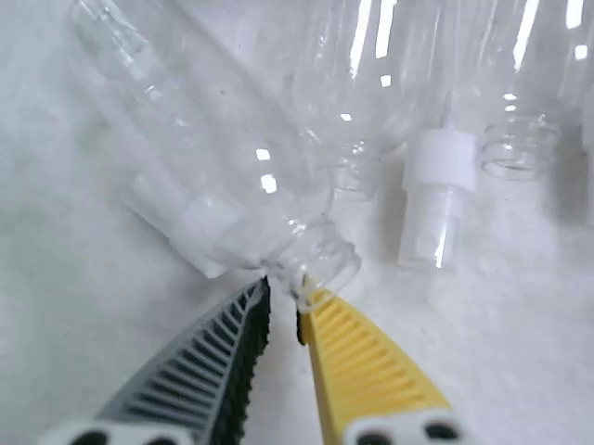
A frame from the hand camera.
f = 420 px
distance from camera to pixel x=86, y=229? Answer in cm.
About 14.9 centimeters.
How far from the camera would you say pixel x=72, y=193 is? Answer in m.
About 0.151 meters.
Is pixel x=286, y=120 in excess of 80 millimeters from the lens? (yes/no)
Yes.
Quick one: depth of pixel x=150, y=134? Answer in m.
About 0.148 meters.
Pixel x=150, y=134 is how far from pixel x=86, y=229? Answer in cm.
About 4.0 centimeters.
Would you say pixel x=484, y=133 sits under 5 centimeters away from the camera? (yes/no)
No.
